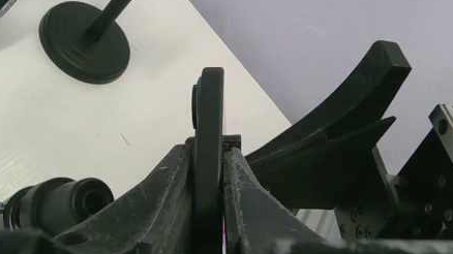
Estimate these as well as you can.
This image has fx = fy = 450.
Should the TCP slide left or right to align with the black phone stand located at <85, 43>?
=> left
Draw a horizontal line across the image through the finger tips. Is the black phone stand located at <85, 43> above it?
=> yes
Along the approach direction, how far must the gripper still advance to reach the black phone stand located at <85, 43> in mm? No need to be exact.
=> 307
